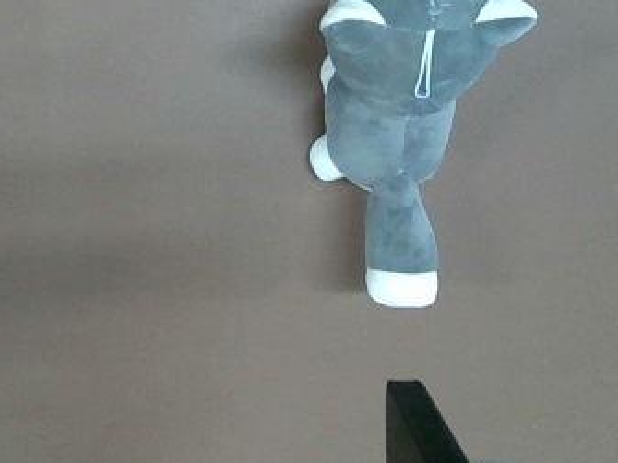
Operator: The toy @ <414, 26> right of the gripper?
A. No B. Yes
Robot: B. Yes
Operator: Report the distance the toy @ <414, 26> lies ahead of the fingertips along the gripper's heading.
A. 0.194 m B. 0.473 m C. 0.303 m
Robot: C. 0.303 m
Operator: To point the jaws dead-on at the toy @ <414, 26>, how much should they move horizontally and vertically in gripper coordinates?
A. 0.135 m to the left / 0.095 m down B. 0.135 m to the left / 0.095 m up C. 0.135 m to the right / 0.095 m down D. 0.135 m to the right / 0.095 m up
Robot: D. 0.135 m to the right / 0.095 m up
